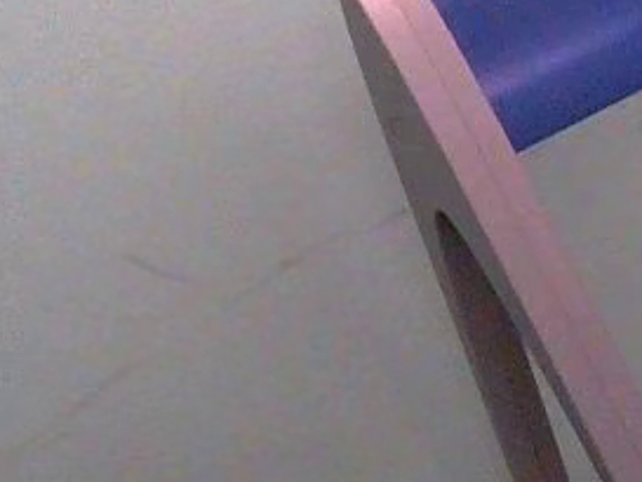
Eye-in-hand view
- the spot at pixel (422, 372) z distance from camera: 40.9cm.
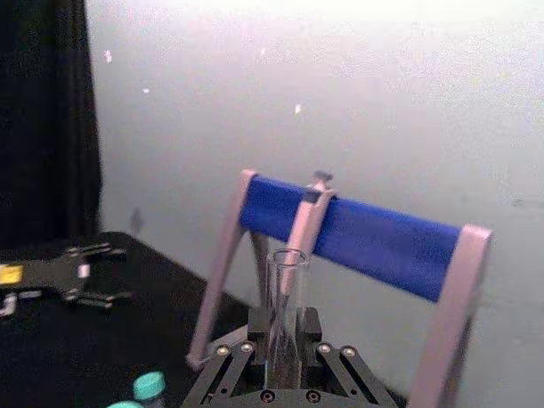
- the spot at pixel (146, 245) z distance from camera: 87.8cm.
